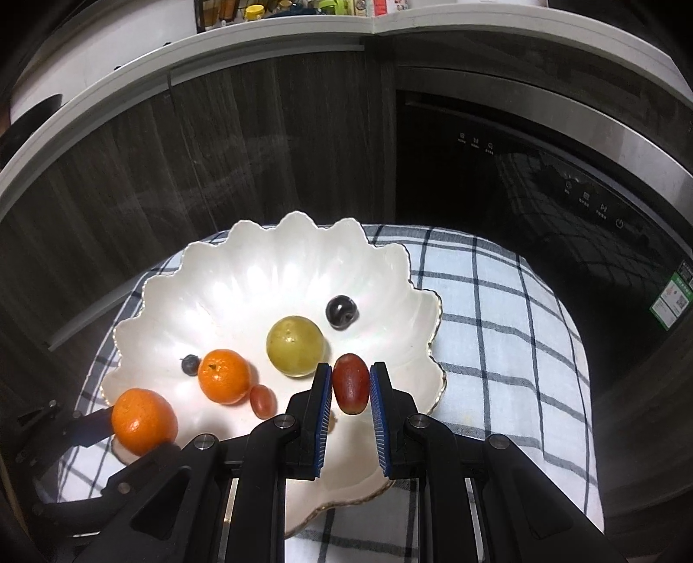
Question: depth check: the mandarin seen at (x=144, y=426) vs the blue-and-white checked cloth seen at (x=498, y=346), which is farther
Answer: blue-and-white checked cloth

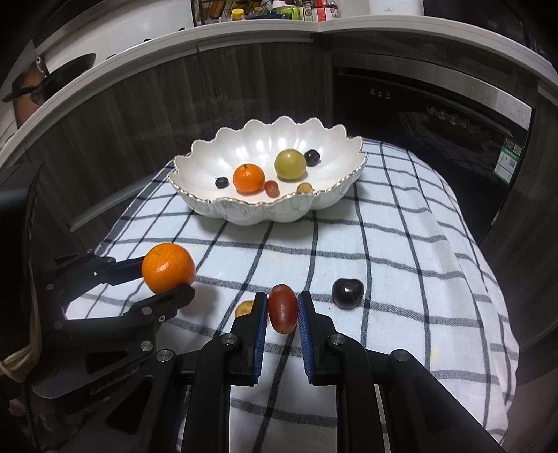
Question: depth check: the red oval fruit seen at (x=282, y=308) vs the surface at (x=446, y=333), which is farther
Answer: surface at (x=446, y=333)

